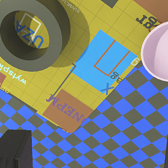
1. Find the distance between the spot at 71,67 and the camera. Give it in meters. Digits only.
0.425
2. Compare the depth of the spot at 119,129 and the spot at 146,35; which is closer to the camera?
spot at 146,35
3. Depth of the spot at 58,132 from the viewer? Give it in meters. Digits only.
0.513
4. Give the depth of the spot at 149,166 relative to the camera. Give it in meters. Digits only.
0.508
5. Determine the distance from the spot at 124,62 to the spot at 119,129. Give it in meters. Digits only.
0.141
